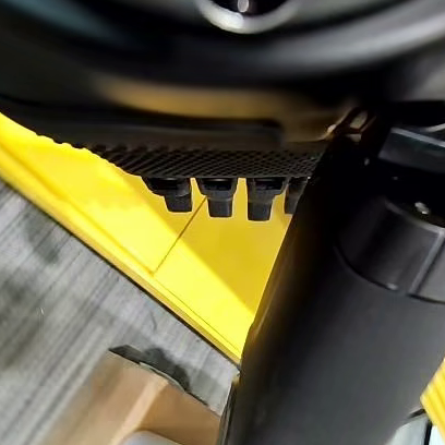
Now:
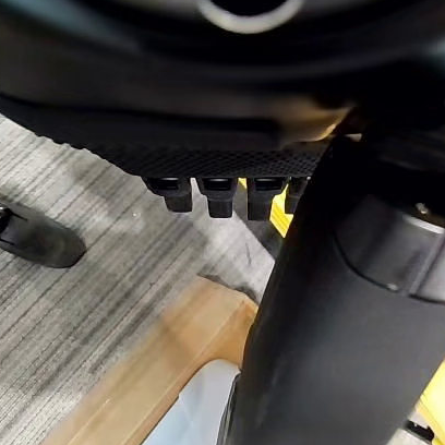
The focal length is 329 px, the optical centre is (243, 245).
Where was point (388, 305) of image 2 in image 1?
on the gripper
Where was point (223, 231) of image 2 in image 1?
[128, 306]
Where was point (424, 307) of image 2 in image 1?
on the gripper
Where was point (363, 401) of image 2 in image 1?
on the gripper
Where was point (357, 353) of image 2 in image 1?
on the gripper
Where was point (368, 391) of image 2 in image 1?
on the gripper
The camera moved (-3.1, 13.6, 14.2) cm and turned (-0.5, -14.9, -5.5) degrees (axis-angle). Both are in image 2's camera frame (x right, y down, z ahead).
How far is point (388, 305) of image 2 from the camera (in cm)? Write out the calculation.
Same point in image 1: it moves with the camera, so can't triangulate
Depth by eye ≈ 5.4 cm
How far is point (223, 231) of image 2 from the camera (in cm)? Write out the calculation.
Same point in image 1: (128, 306)
Lens distortion: small
With the camera's turn undone = (128, 306) rotated by (0.5, 14.9, 5.5) degrees = (213, 293)
Parallax in y = 293 - 231 = 62 px
Pixels from centre = 293 - 245 = 48 px
Depth = (focal length * move down - pixels from centre * move ahead) / parallax = (329 * 13.6 - 48 * 14.2) / 62 = (4474.4 - 681.6) / 62 = 3792.8 / 62 = 61.2 cm
